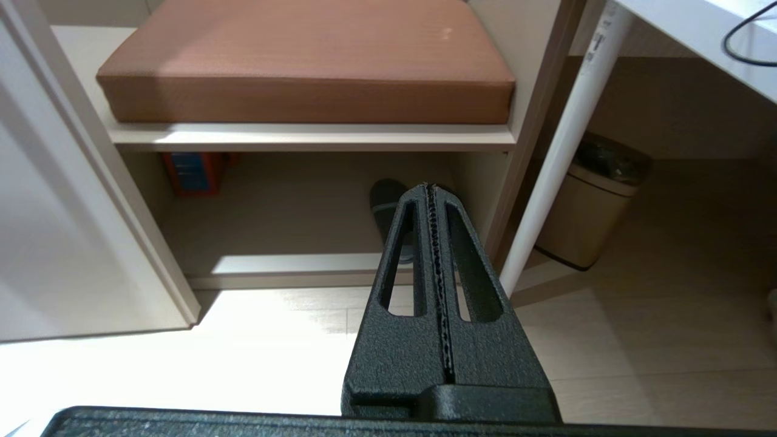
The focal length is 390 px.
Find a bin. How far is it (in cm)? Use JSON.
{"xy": [610, 167], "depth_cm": 83.7}
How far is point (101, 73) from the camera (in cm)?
61.0
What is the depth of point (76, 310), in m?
0.77
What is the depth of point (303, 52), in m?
0.68
